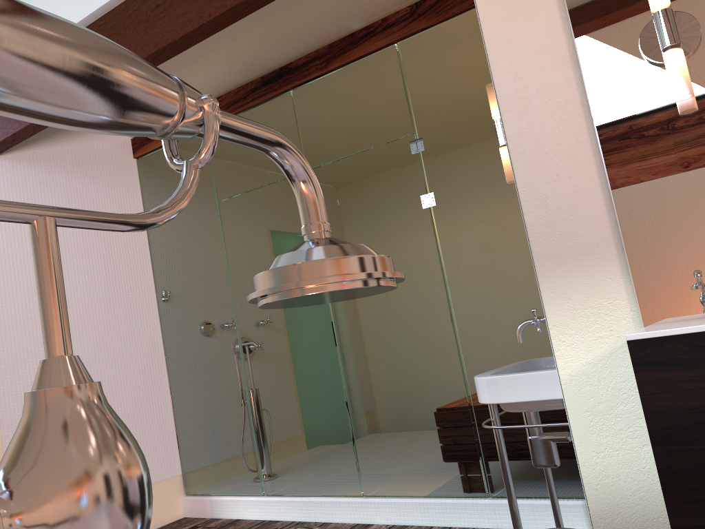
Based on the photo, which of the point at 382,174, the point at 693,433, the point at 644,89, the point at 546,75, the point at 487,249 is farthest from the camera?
the point at 382,174

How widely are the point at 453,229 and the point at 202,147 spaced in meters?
2.73

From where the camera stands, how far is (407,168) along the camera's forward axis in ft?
9.93

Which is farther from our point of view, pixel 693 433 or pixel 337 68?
pixel 337 68

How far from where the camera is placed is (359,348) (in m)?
3.17

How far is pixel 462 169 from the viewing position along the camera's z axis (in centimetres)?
287

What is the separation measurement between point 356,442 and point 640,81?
226cm

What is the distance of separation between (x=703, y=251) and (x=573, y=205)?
32 cm

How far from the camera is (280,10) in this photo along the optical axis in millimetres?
2944

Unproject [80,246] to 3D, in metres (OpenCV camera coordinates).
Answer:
(-1.62, -0.25, 3.63)

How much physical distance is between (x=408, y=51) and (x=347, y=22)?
366mm

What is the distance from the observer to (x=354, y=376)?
10.5 ft

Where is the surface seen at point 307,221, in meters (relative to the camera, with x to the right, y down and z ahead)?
(-0.02, -0.03, 0.28)

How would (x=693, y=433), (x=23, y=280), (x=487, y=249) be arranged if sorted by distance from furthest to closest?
(x=23, y=280) > (x=487, y=249) > (x=693, y=433)

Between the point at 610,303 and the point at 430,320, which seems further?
the point at 430,320

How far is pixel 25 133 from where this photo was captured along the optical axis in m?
3.08

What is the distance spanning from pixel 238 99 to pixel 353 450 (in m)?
2.13

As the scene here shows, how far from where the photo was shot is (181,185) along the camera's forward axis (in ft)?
0.71

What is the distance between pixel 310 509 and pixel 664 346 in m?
2.60

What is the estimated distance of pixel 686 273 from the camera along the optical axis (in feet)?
4.69

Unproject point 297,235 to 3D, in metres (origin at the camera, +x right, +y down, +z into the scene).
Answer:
(-0.30, -0.30, 3.38)

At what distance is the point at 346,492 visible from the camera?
3247 mm

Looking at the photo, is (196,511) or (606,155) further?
(196,511)
